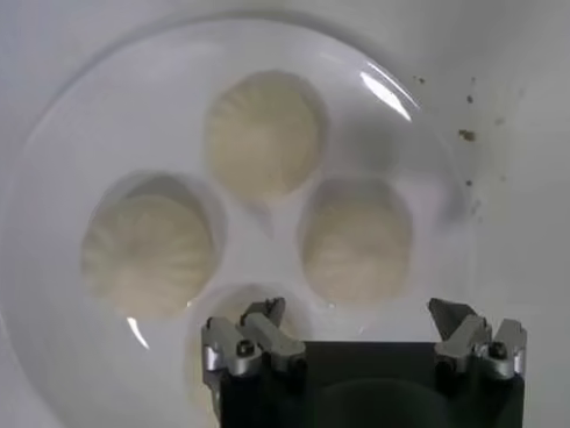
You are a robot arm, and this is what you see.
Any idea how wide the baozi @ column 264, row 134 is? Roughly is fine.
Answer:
Roughly 9 centimeters.
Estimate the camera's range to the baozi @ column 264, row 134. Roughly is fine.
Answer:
The baozi @ column 264, row 134 sits about 28 centimeters away.
